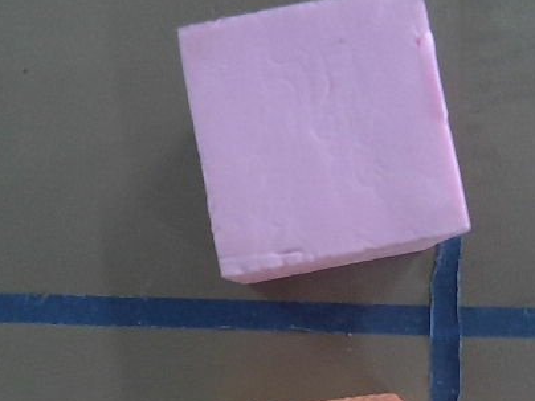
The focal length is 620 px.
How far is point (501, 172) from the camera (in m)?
0.20
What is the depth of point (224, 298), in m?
0.20
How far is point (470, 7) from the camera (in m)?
0.21
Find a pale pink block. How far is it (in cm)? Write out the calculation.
Location: (317, 98)
Edges: (200, 158), (445, 110)
Span in the image = sqrt((445 - 200)**2 + (158 - 110)**2) = 250 px
Real span ~ 5.9 cm
Depth = focal length * real span / span in the image = 620 * 5.9 / 250 = 14.6 cm
